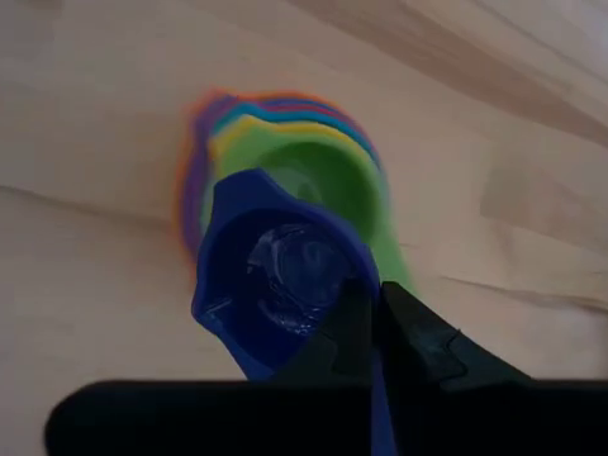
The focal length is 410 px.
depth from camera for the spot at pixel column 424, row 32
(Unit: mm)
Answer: 219
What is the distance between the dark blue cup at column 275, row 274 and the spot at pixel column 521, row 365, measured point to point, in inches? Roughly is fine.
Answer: 11
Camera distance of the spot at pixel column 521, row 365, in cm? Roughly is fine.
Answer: 32
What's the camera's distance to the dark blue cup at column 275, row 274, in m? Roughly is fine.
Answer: 0.13
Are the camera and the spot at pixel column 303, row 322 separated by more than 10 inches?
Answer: no
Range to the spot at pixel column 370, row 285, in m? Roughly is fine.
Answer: 0.10
